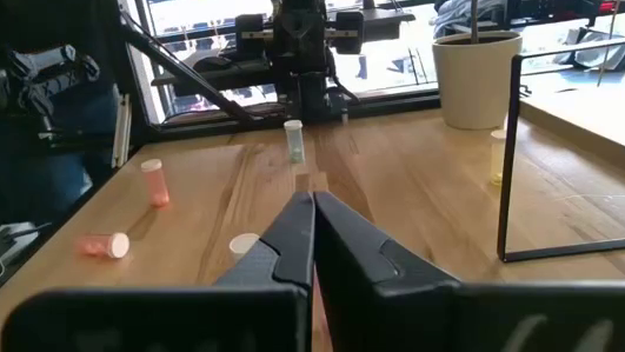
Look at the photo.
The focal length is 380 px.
[request] How much should the claw move across and up or down to aim at the white cap at 120,240? Use millimeters. Use signs: + is left and up.
[reply] (190, -196)
[request] What lateral offset do the fingertips have to make up to be aligned with the pale pink bottle at 151,167? Use millimeters. Positive means left.
[reply] 184
[request] What is the depth gap between the gripper fingertips and the pale pink bottle at 151,167, along the approach direction only? Use millimeters.
[reply] 364
[request] I want to know how far the white cap at 120,240 is from the camera. Use millimeters.
[reply] 422
